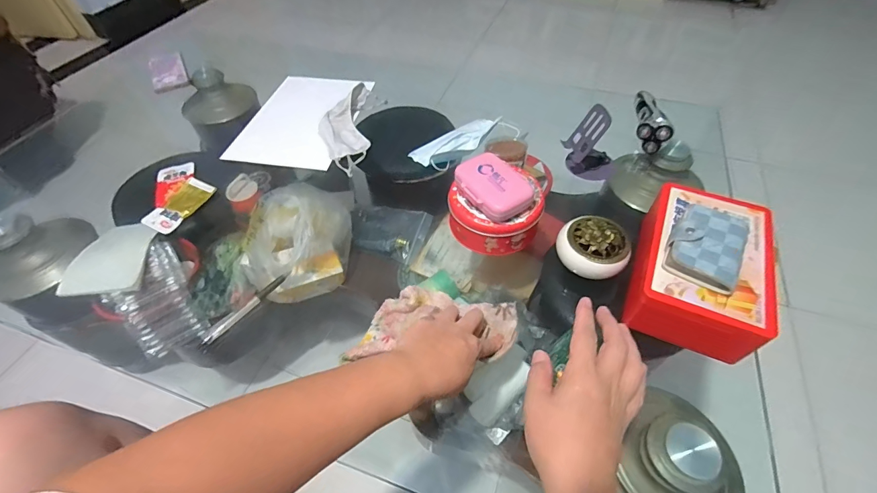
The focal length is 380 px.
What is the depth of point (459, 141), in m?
0.669
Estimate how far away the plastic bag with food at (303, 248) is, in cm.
70.4
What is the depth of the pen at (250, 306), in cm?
50.7
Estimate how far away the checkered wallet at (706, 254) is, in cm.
44.7
